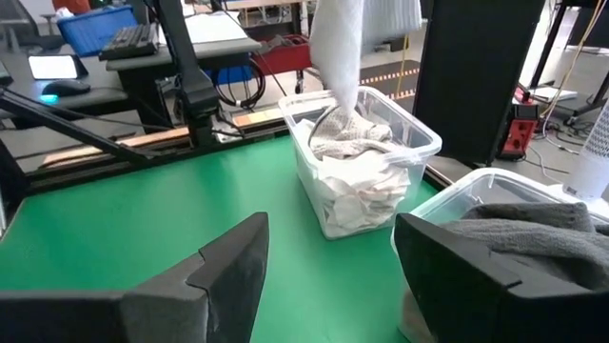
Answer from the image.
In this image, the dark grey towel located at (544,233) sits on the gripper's right.
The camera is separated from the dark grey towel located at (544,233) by 24.6 centimeters.
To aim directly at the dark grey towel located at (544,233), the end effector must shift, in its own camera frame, down.
